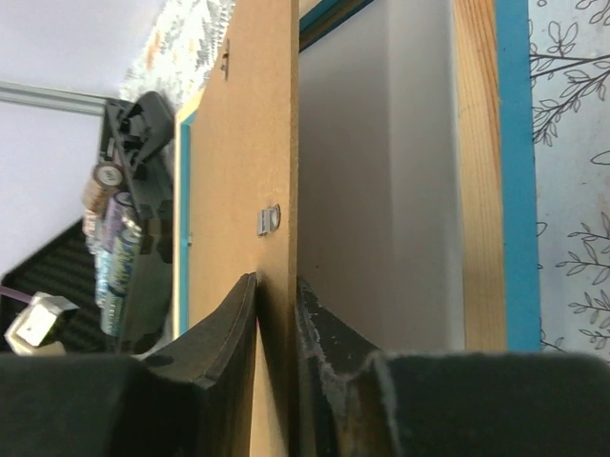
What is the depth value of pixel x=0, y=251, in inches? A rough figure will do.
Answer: around 27 in
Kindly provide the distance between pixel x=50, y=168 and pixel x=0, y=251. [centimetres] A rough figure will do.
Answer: around 18 cm
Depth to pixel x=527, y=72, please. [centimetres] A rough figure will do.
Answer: around 14 cm
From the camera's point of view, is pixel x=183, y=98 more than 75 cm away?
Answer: no
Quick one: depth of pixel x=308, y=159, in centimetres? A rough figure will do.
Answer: around 25 cm
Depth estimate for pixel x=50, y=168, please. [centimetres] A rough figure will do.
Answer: around 75 cm
